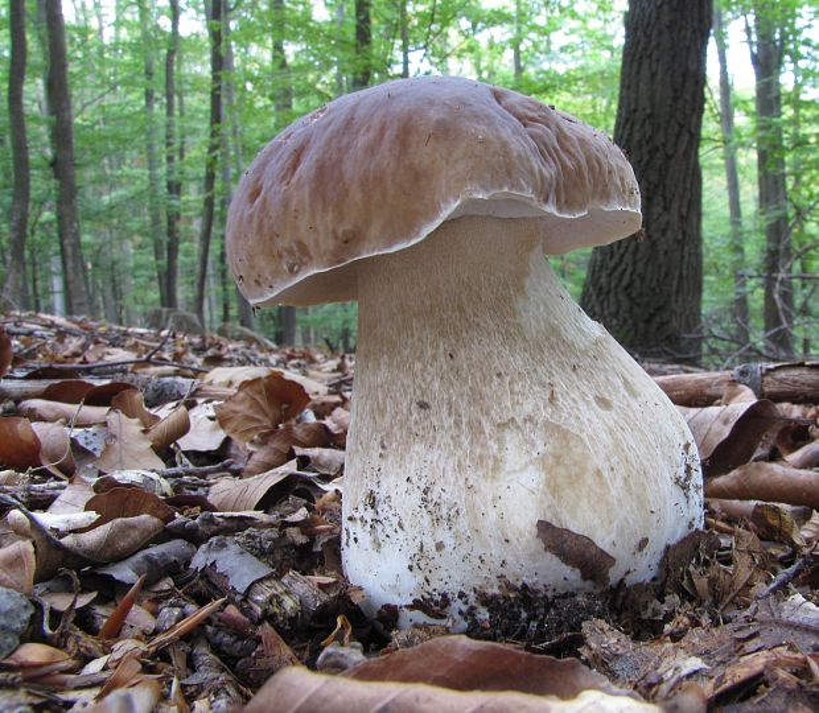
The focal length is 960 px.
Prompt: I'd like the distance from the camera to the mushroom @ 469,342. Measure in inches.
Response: 11.8 inches from the camera.

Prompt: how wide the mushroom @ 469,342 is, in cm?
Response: I'd put it at 10.0 centimeters.

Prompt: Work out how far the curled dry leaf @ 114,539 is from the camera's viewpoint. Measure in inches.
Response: Maybe 11.9 inches.

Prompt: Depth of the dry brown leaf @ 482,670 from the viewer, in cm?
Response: Maybe 22.2 centimeters.

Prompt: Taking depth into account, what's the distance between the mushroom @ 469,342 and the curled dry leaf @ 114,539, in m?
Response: About 0.128 meters.

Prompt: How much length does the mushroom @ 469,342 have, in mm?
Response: Approximately 161 millimeters.

